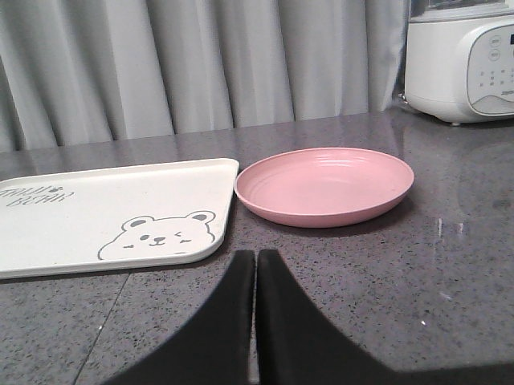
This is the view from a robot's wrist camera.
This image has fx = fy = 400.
> Question for the scene: gripper goes 61 cm ahead in its facing direction — is the tray located at (x=152, y=214) still beyond it? Return a boolean.
False
> Suppose you drive the end effector forward by 20 cm. Would you still come up short of the pink plate? Return a boolean.
True
> How far must the arm move sideways so the gripper is aligned with the pink plate? No need to be exact.
Right 9 cm
